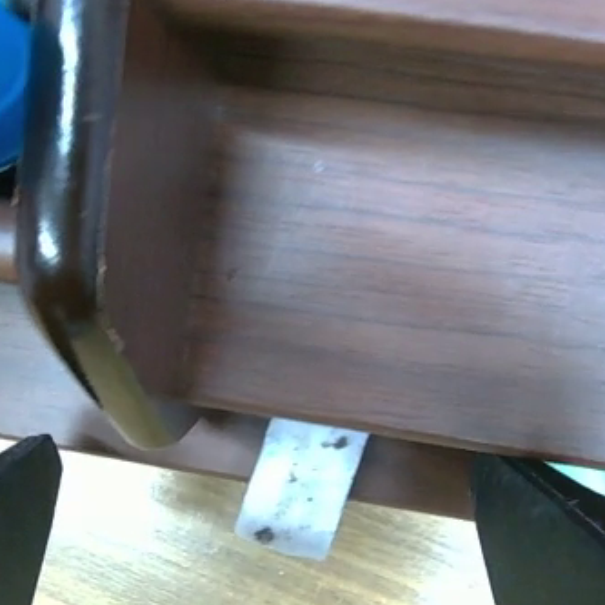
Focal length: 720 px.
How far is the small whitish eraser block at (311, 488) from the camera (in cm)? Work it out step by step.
Real size ≈ 2.0 cm
Endpoints: (255, 470), (346, 500)
Size in pixels = √((346 - 255)² + (500 - 470)²) = 96 px
Distance = focal length × real size / size in pixels = 720 × 2.0 / 96 = 15.0 cm
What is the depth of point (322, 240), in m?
0.11
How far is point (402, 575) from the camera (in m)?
0.20
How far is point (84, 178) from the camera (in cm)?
6.8
